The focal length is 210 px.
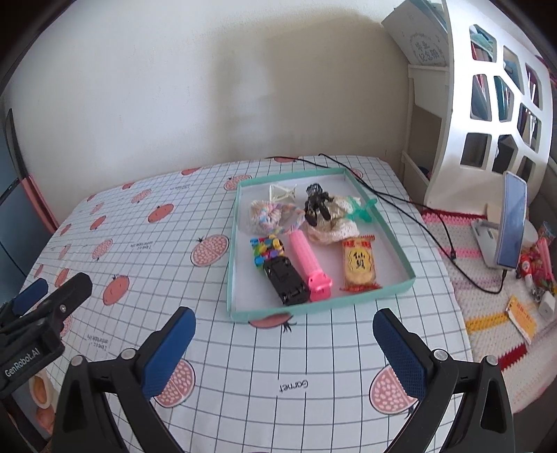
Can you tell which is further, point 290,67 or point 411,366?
point 290,67

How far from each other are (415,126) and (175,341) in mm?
716

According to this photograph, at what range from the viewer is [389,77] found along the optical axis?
393 millimetres

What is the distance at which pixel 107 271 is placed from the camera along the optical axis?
1.127 ft

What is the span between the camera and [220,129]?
21.72 inches

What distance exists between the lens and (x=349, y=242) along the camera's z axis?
0.932ft

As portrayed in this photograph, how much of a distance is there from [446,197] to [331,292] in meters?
0.307

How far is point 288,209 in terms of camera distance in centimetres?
33.4

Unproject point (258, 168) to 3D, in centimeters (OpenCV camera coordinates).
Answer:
(-6.1, -19.6, 53.1)

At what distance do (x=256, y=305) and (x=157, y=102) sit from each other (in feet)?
2.171

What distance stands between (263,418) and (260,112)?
0.658 meters

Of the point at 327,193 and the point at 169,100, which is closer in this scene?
the point at 327,193

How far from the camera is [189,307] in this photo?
273 mm

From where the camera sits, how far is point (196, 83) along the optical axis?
0.441 meters

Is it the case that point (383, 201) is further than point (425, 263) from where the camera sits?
Yes

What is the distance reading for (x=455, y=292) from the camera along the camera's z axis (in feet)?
0.758

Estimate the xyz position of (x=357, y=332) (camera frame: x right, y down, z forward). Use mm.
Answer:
(88, 103, 222)
